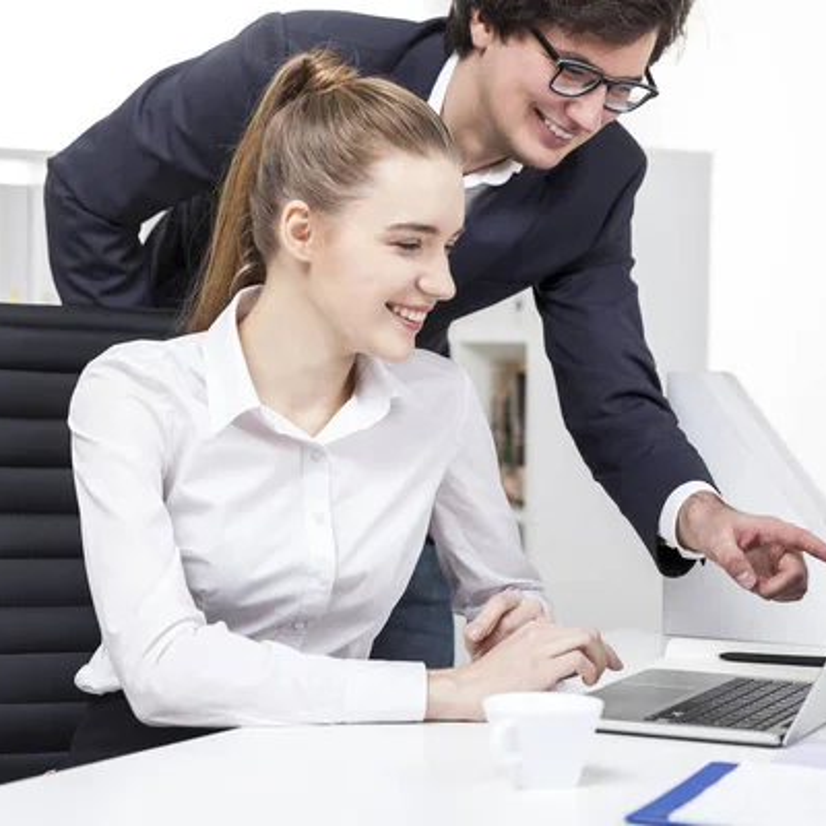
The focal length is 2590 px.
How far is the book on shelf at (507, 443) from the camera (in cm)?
519.1
